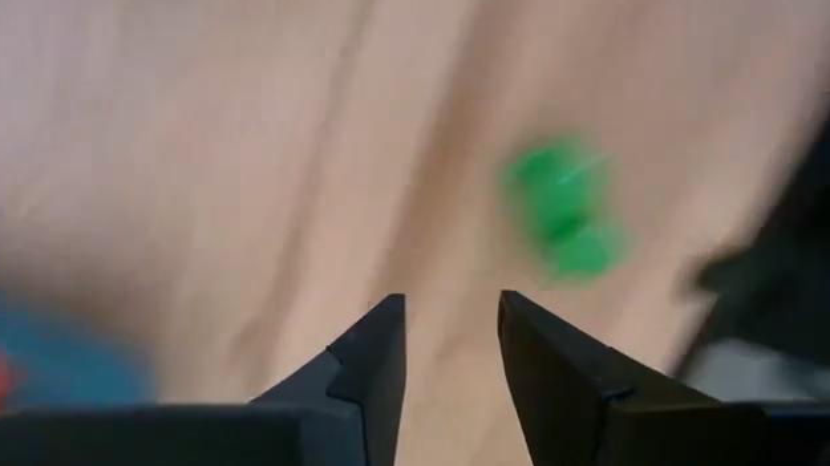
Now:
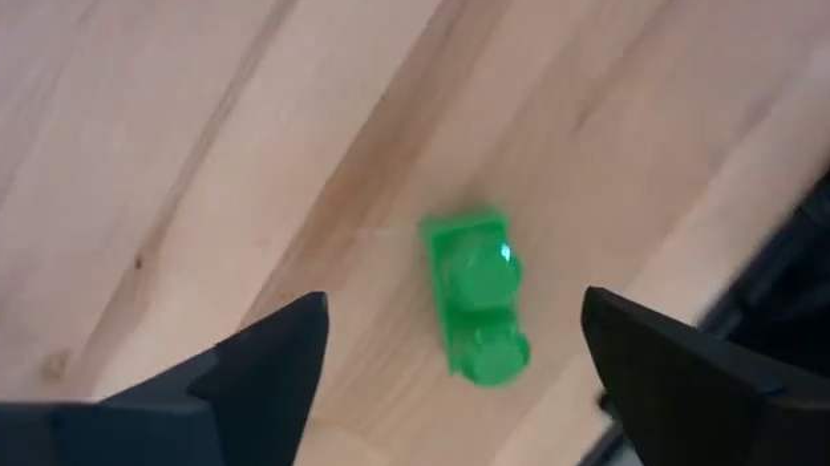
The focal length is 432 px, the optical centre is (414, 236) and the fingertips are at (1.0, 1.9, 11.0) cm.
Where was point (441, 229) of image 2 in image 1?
[517, 164]
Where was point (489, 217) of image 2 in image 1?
[555, 145]
